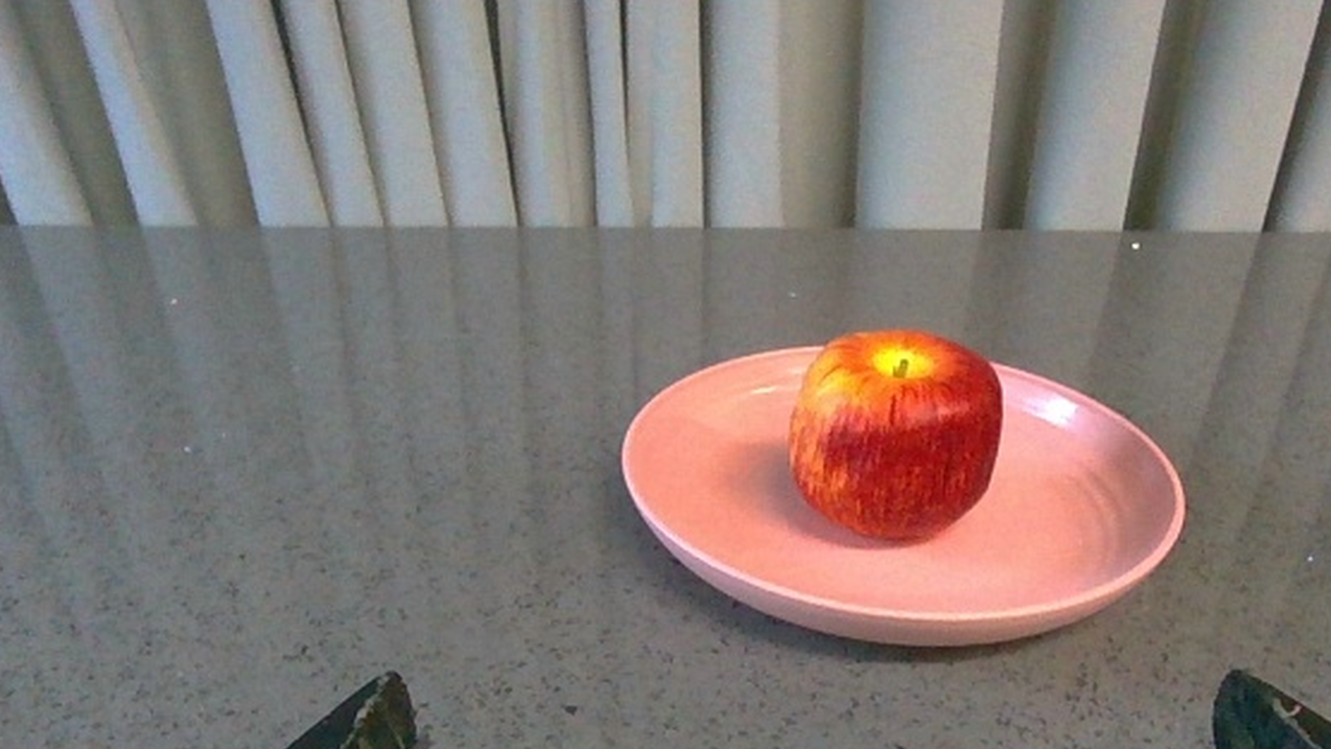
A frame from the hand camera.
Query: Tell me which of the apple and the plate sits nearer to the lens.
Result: apple
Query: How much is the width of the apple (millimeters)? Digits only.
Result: 67
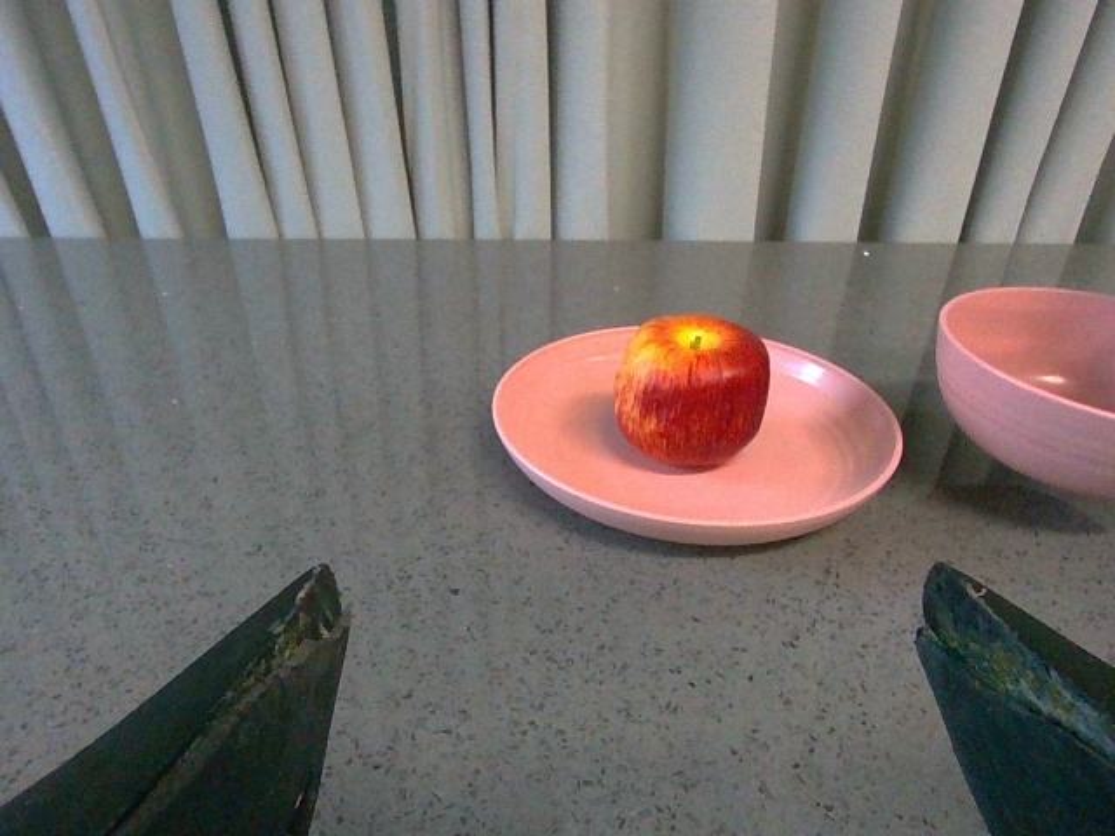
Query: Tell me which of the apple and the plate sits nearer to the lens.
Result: apple
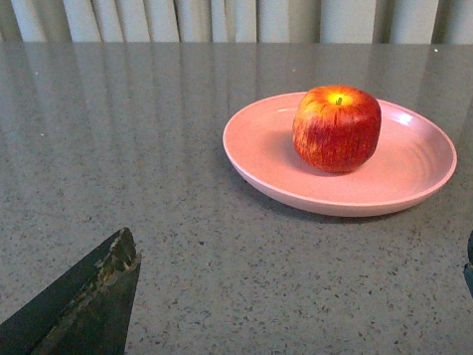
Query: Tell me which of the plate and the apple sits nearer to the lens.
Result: apple
